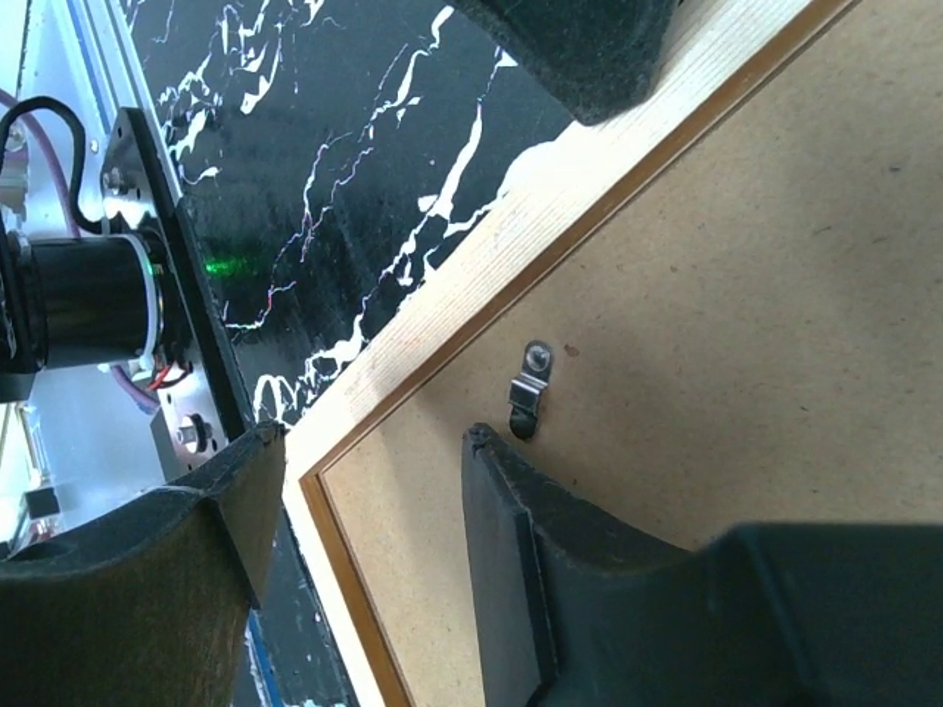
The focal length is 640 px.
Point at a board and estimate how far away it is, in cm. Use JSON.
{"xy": [808, 295], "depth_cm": 9.6}
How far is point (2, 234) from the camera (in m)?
0.279
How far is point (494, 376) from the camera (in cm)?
14.8
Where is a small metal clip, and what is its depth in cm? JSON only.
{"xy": [529, 386], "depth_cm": 13.8}
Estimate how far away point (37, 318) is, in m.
0.275
